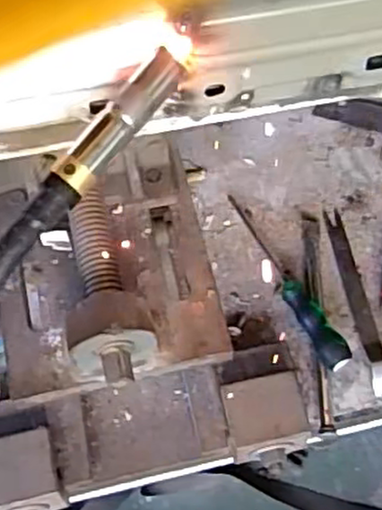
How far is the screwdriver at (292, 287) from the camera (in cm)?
82.0
